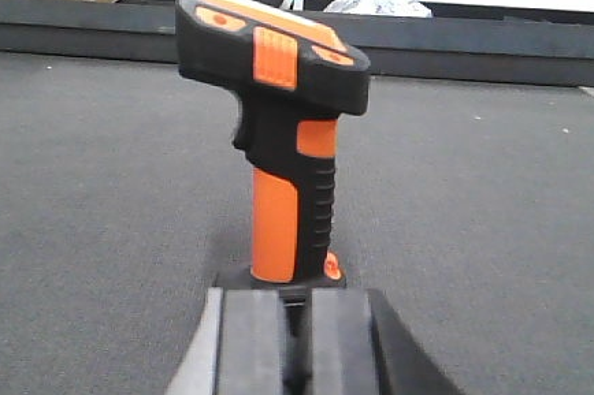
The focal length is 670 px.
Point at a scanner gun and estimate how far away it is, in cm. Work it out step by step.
Position in the image: (282, 108)
Edge pixels: (273, 7), (273, 280)
Apparent size = 280 - 7 = 273 px
Actual size ≈ 15.3 cm
Distance from the camera = focal length * actual size / apparent size = 670 * 15.3 / 273 = 37.5 cm
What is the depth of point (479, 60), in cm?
95.7
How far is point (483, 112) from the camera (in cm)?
82.0
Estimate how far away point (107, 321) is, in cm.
39.0
